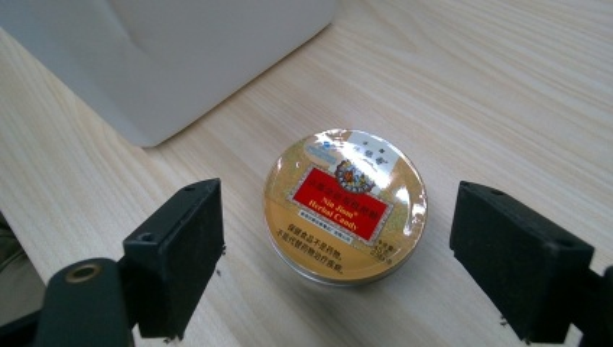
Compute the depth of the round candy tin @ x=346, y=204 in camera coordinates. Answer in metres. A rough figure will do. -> 0.13
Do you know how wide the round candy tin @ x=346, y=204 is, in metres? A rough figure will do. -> 0.07
